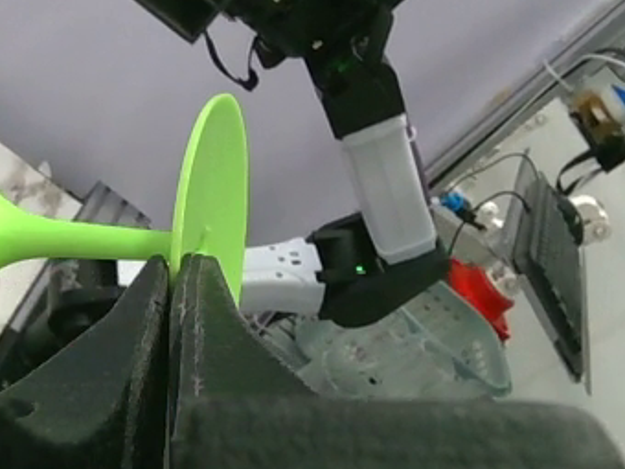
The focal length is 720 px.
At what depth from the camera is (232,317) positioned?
106mm

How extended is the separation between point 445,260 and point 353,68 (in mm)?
237

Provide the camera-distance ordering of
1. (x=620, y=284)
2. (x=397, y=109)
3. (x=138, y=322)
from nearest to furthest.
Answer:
(x=138, y=322)
(x=397, y=109)
(x=620, y=284)

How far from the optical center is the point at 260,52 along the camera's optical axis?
0.506m

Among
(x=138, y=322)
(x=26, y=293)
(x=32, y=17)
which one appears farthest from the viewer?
(x=32, y=17)

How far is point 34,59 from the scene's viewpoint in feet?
2.831

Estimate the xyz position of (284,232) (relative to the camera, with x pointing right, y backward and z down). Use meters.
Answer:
(-0.041, -0.993, -0.003)

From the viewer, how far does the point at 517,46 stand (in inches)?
32.65

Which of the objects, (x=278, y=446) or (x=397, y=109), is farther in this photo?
(x=397, y=109)

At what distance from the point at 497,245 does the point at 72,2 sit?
62.9 centimetres

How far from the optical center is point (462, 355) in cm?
107.2

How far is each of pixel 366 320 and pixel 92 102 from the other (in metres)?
0.454

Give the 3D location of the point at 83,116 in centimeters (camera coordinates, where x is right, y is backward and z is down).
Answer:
(-29.9, -90.5, -15.3)

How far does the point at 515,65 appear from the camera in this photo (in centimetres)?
84.2

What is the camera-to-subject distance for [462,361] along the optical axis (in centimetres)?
97.7

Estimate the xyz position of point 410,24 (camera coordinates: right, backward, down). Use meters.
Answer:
(0.109, -0.819, -0.237)

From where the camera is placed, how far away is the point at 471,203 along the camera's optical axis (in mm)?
1031

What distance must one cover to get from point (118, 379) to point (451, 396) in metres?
0.903

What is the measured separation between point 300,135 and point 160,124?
180 millimetres

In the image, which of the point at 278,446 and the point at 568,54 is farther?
the point at 568,54

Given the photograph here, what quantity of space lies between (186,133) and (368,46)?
1.507 ft

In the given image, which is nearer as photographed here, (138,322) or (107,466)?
(107,466)

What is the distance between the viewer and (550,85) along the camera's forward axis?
80.6cm
